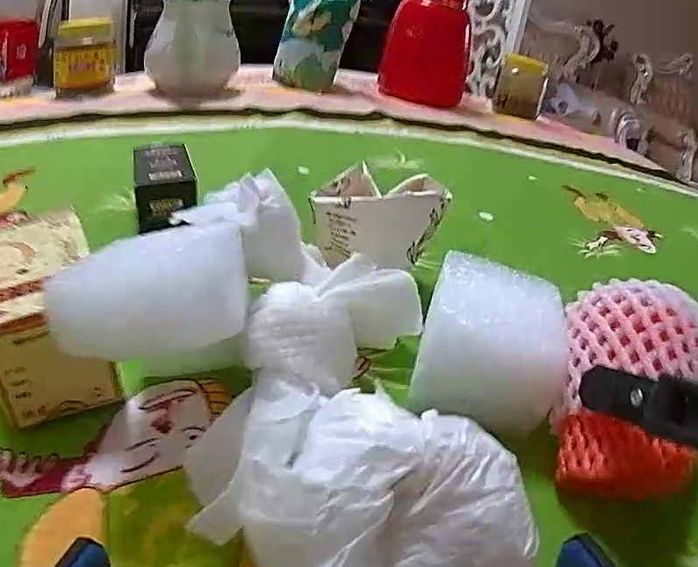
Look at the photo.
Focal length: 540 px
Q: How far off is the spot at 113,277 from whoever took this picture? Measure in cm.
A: About 15.0 cm.
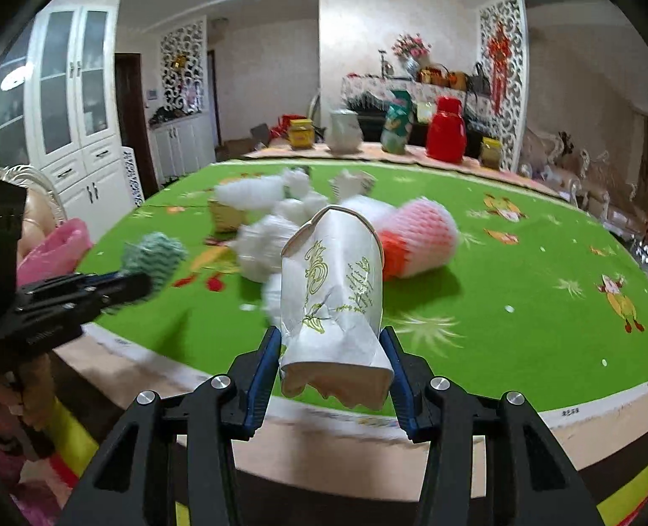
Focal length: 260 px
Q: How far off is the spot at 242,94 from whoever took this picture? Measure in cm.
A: About 336.9 cm.
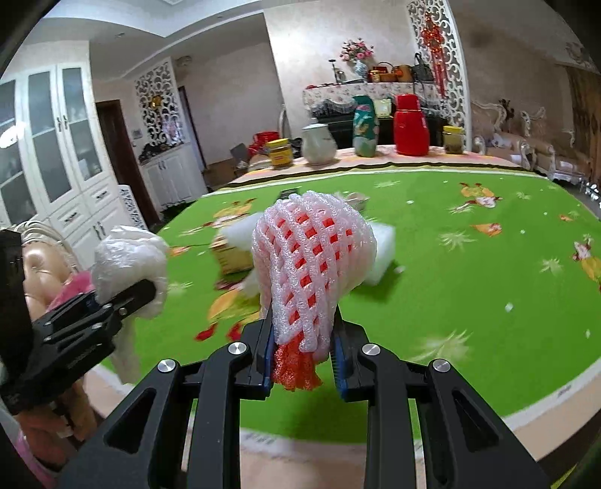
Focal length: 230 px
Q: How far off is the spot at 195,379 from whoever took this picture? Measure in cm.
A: About 6.4 cm.
